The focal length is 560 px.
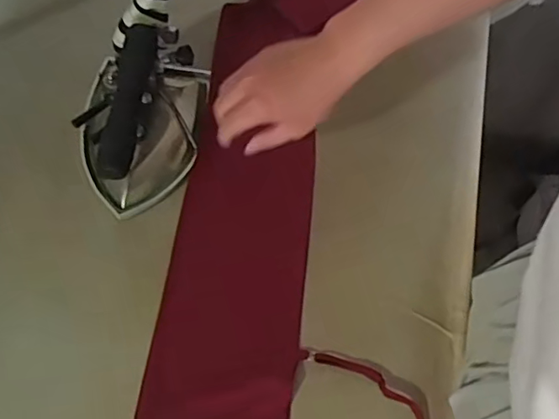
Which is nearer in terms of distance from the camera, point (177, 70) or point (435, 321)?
point (435, 321)

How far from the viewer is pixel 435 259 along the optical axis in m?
0.63

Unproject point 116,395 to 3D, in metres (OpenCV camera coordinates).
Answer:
(-0.180, 0.205, 0.615)

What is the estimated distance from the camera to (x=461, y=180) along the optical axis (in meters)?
0.65

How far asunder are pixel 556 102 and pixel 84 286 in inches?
45.64

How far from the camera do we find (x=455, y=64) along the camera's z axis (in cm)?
68.8

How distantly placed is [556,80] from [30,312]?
115.0 cm

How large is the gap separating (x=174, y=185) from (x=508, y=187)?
1.21 meters

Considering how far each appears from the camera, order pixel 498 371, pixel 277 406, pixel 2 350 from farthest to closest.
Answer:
1. pixel 2 350
2. pixel 277 406
3. pixel 498 371

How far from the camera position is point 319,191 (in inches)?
26.14

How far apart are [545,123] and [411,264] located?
93.4 centimetres

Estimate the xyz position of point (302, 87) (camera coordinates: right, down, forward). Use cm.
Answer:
(2.1, -11.1, 51.3)

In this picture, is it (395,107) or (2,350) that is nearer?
(2,350)

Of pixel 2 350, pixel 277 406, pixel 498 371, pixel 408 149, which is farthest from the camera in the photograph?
pixel 408 149

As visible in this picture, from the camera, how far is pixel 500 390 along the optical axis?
454mm

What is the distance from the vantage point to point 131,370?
618mm

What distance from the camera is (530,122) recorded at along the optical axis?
4.440 feet

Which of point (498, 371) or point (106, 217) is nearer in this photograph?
point (498, 371)

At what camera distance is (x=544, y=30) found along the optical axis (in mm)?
1106

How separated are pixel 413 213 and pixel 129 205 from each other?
326 millimetres

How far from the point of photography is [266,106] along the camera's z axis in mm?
517

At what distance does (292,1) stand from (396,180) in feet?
0.89

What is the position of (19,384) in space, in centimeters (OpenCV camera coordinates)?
(-28.1, 19.0, 60.4)
